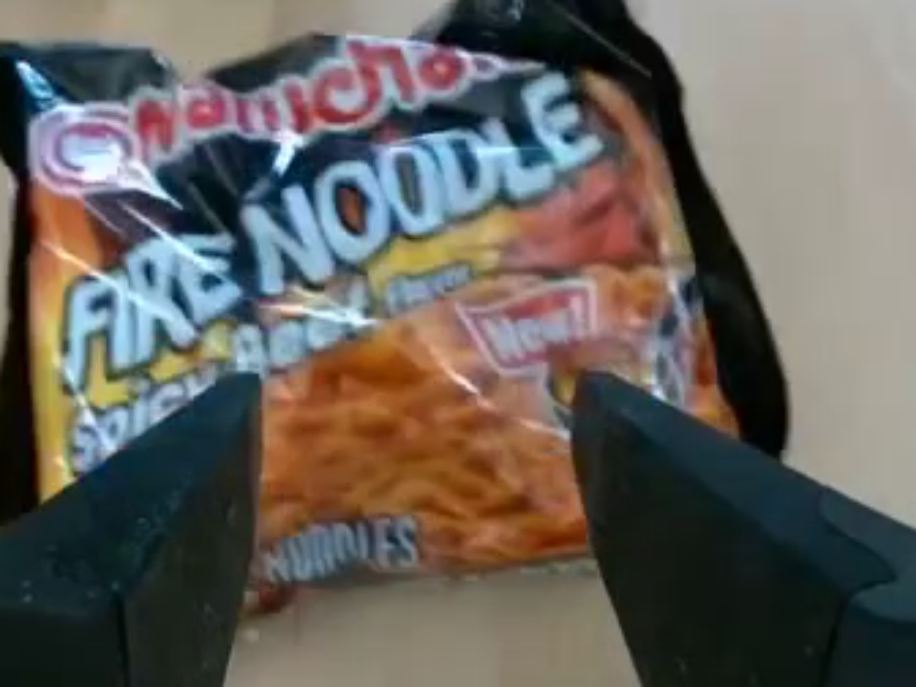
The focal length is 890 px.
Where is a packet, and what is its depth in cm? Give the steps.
Location: (383, 219)
Opposite edges: (288, 44), (420, 570)
Size in the image = √((420 − 288)² + (570 − 44)²) = 542 px
True size ≈ 9.4 cm
Distance = focal length × true size ÷ size in the image = 890 × 9.4 ÷ 542 = 15.4 cm
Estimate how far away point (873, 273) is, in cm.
18.0
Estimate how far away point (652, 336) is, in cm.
14.4
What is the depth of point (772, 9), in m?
0.212
